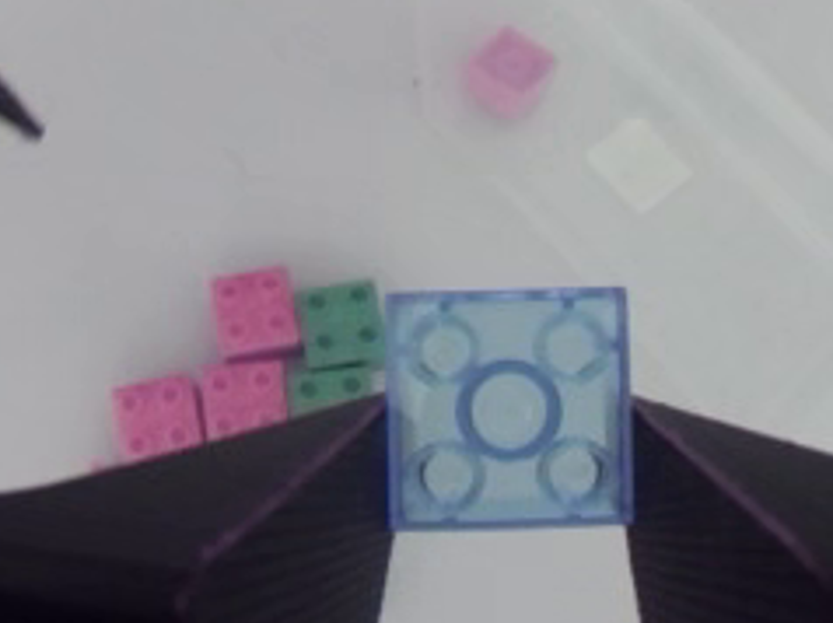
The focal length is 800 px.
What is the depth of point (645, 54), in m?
0.186
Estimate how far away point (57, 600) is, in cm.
3.7
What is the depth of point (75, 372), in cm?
27.7
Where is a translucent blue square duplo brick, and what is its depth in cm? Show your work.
Pixel: (509, 411)
Opposite edges: (506, 293), (512, 528)
Apparent size = √((512 − 506)² + (528 − 293)²) = 235 px
Actual size ≈ 2.9 cm
Distance from the camera = focal length × actual size ÷ apparent size = 800 × 2.9 ÷ 235 = 9.9 cm
